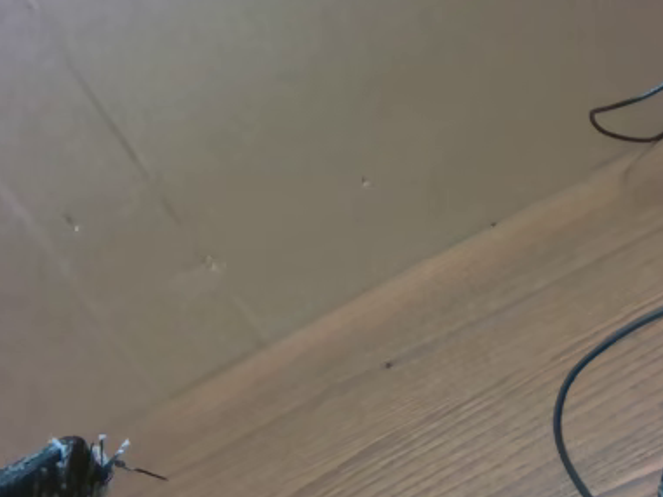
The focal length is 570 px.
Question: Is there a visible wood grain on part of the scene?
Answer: Yes, the surface at the lower right has a visible wood grain.

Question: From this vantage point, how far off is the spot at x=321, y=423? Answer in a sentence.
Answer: From the lens, the spot at x=321, y=423 is about 18.5 in away.

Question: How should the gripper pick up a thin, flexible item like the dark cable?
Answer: Pinch it gently and lift it slowly so it doesn't snag or get pulled tight.

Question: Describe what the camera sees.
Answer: A plain brownish-grey surface with a few small dents and creases fills the upper part of the view, and a wood-grain surface runs along the lower right. Dark cables come in from the right edge. A dark, frayed-looking tip shows at the bottom left.

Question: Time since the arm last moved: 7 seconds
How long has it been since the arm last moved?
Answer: It has been 7 seconds since the arm last moved.

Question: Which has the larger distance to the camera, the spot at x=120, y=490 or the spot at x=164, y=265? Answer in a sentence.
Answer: Comparing how far the spot at x=120, y=490 and the spot at x=164, y=265 are from the camera, the farther is the spot at x=164, y=265.

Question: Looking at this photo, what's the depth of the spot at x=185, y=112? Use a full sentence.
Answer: The distance from the camera to the spot at x=185, y=112 comes out to 23.2 in.

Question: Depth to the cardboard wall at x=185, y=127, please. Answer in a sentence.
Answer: The depth at the cardboard wall at x=185, y=127 is 23.4 in.

